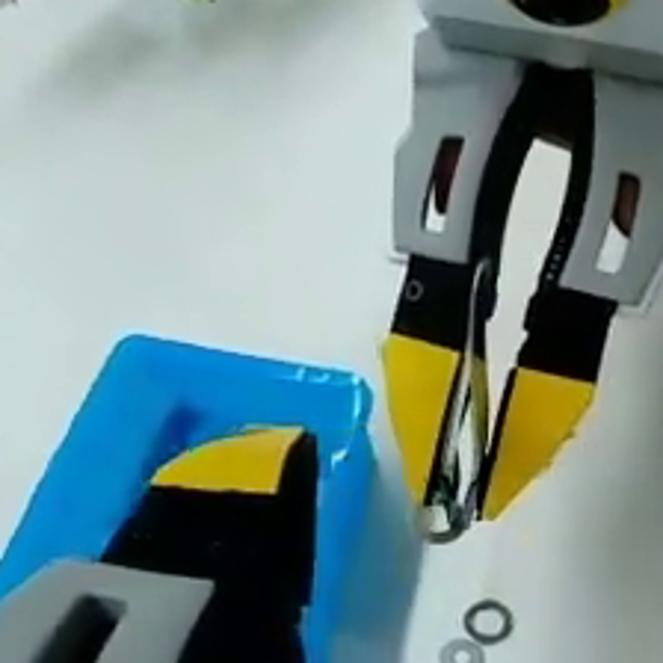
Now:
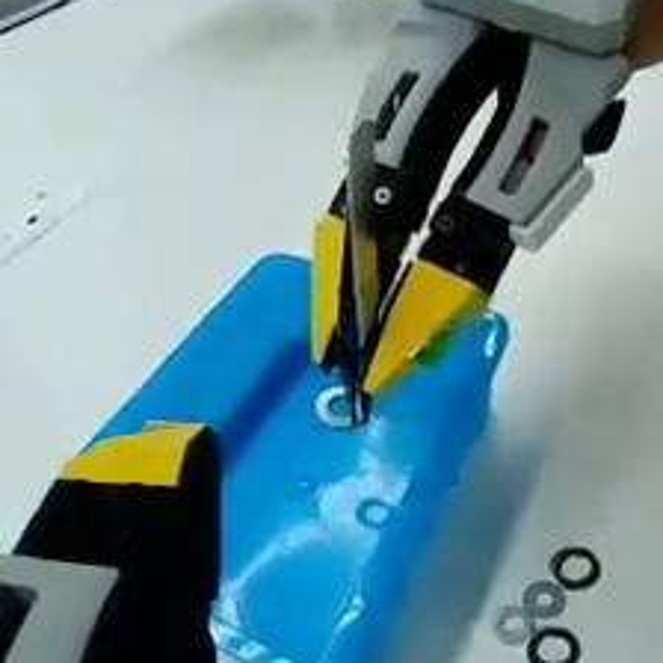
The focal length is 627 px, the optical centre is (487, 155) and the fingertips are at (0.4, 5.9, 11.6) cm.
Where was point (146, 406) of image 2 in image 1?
[53, 493]
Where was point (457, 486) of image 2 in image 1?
[358, 561]
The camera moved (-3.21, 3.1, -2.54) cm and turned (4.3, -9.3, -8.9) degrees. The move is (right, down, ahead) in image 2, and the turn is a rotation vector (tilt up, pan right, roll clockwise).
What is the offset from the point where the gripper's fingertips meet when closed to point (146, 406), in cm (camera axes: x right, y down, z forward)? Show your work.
Match in image 1: (53, 493)
Lens distortion: too large to triangulate
Depth ≈ 20.4 cm
Right of the camera ≈ -13.3 cm
Down from the camera ≈ 9.8 cm
Offset = (right, down, depth) − fingertips = (-13.3, 9.8, 20.4) − (0.4, 5.9, 11.6) = (-13.7, 3.9, 8.8) cm
Between the fingers? no
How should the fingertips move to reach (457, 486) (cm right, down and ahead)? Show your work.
Match in image 1: (358, 561)
Lens distortion: too large to triangulate
Depth ≈ 23.3 cm
Right of the camera ≈ -1.2 cm
Down from the camera ≈ 13.7 cm
Offset = (right, down, depth) − fingertips = (-1.2, 13.7, 23.3) − (0.4, 5.9, 11.6) = (-1.6, 7.8, 11.7) cm
Between the fingers? no
